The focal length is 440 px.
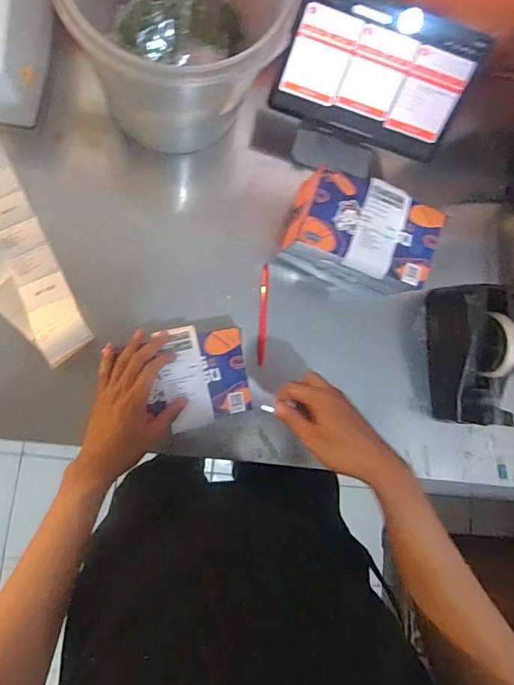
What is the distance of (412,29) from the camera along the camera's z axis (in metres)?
0.529

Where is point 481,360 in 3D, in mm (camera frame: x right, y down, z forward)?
(291, 16, 616)

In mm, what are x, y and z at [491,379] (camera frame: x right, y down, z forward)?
(303, 41, 618)

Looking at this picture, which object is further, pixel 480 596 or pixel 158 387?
pixel 158 387

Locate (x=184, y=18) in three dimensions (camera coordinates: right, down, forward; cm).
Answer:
(-10.2, -45.0, 54.9)

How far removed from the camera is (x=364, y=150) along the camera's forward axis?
2.101 feet

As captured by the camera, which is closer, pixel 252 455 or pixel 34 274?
pixel 34 274

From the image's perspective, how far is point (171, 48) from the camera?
54.6 centimetres

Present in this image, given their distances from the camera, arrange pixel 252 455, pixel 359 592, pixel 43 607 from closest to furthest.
1. pixel 43 607
2. pixel 359 592
3. pixel 252 455

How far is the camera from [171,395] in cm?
55.8

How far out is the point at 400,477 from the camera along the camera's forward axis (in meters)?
0.463

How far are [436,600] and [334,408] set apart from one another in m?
0.186

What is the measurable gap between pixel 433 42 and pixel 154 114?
372mm

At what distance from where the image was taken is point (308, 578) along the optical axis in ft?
1.871

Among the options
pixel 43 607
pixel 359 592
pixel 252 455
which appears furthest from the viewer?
pixel 252 455

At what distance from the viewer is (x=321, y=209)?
0.551m

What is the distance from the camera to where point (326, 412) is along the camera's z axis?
0.495 meters

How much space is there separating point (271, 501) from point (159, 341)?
27.2cm

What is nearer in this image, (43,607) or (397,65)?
(43,607)

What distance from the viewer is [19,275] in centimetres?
56.1

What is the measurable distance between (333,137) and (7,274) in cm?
50.2

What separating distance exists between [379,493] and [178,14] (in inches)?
25.41

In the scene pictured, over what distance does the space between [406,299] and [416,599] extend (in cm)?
38.5
